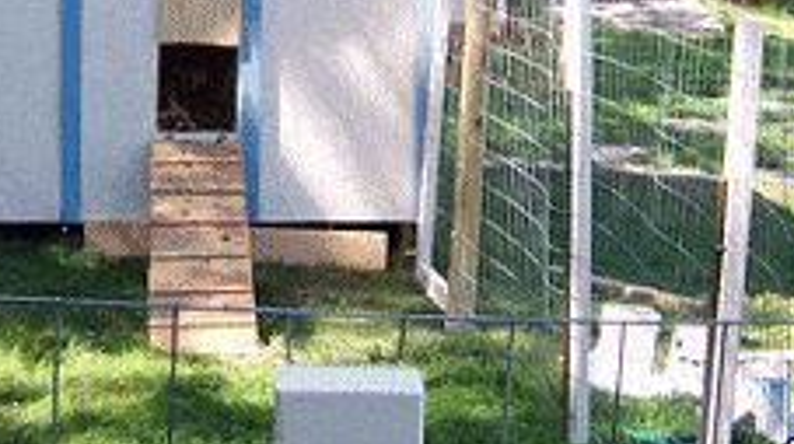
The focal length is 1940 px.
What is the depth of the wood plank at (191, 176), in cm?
822.7
